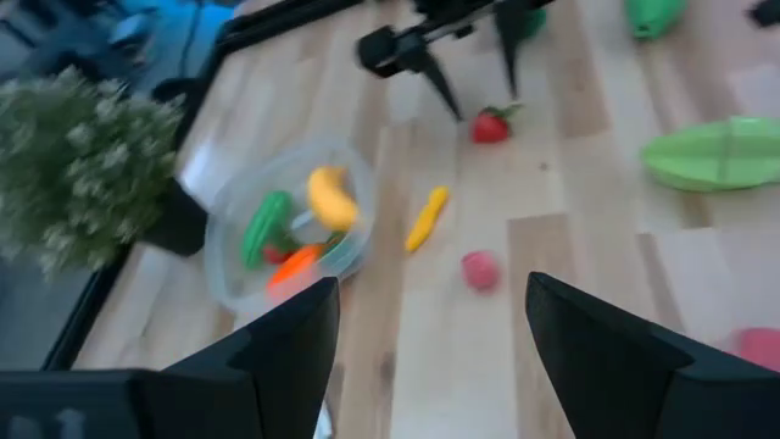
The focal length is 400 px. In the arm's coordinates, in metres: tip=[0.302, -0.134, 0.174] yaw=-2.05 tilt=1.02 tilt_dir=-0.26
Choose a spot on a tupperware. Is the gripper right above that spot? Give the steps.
Tupperware: pixel (287, 226)
Where the gripper would land: (511, 419)
Gap right in the picture ≈ -0.190 m
Gap up in the picture ≈ 0.191 m
Picture right, in the arm's axes = (cos(yaw), sin(yaw)) = (cos(-2.05), sin(-2.05)) = (-0.461, -0.887)
Picture up, in the arm's axes = (-sin(yaw), cos(yaw)) = (0.887, -0.461)
Move = gap right × picture right + gap up × picture up = -0.190 × (-0.461, -0.887) + 0.191 × (0.887, -0.461) = (0.257, 0.080) m
Goal = tip + move = (0.302, -0.134) + (0.257, 0.080) = (0.559, -0.054) m
Length of the move = √(0.257² + 0.080²) = 0.269 m
Lined up (within 0.02 m)? 0.269 ≥ 0.02, so no
